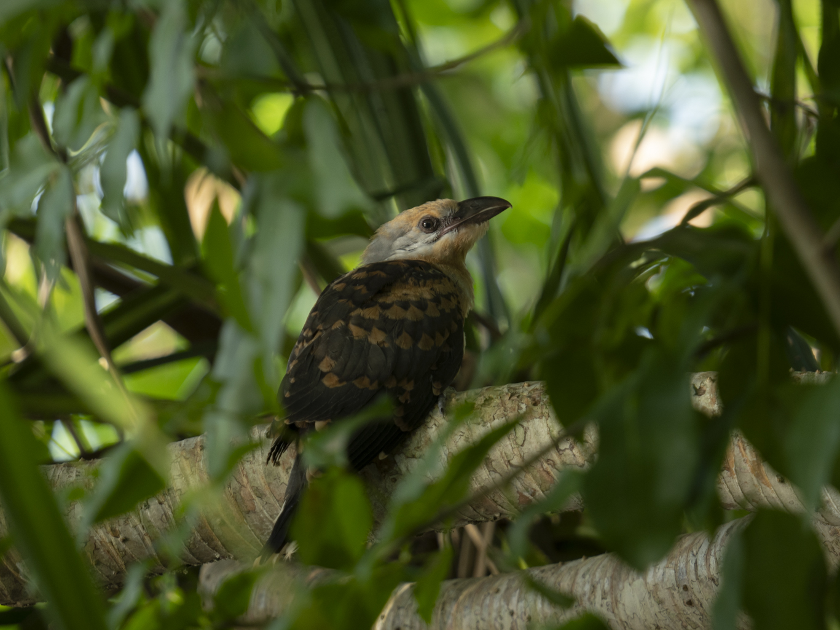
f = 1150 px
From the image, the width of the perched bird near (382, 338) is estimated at 108 millimetres.
